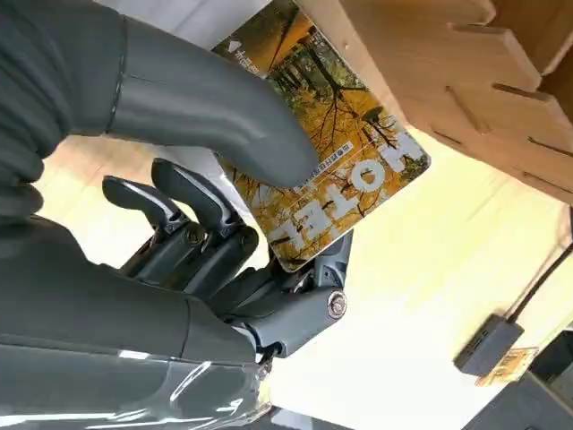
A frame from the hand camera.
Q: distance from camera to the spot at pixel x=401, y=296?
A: Approx. 31.8 cm
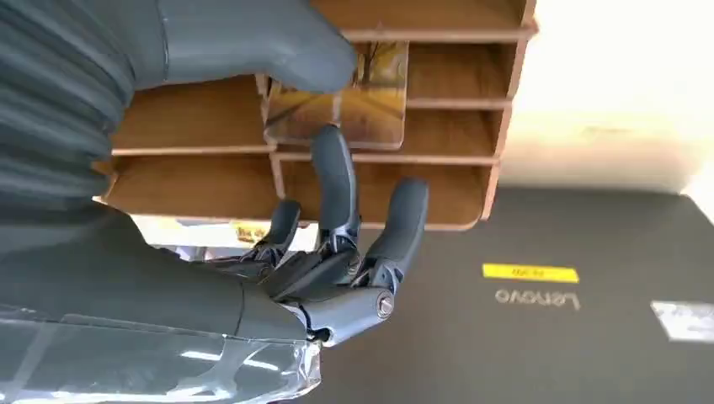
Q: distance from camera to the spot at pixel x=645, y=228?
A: Approx. 32.9 cm
